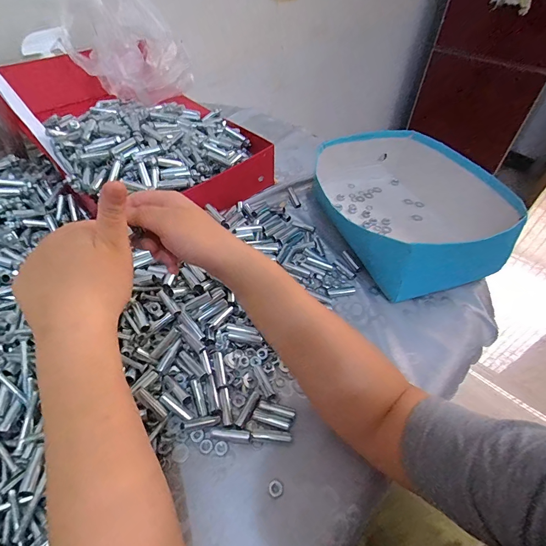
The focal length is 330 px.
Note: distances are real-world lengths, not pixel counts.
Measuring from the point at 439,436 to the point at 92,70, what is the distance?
0.679 meters

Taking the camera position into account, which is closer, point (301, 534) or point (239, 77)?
point (301, 534)

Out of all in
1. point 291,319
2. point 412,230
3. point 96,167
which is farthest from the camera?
point 412,230

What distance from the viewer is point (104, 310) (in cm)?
22.5

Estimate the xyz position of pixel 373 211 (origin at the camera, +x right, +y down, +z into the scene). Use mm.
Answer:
(176, -107, 584)

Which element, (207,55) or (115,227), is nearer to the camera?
(115,227)

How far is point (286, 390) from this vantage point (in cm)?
37.2

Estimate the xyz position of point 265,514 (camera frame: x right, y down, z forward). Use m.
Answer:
(-0.007, 0.215, 0.297)

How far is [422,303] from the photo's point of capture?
45.9cm

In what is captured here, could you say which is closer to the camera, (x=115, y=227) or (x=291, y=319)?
(x=115, y=227)

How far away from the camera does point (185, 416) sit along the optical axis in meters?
0.336

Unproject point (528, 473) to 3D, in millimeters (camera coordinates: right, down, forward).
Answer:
(167, 131, 219)

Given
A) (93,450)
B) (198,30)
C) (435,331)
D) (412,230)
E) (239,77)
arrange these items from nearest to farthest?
(93,450), (435,331), (412,230), (198,30), (239,77)

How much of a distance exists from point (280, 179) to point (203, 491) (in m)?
0.515

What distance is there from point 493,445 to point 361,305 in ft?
0.767

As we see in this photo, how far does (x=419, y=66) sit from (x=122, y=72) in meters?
1.589

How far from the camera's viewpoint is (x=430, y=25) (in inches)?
62.30

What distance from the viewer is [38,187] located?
1.688ft

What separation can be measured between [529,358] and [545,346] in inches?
3.23

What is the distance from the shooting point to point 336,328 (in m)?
0.297

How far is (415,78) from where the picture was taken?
1.675 meters

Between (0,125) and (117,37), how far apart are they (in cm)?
24.3

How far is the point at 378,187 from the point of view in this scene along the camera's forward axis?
642mm
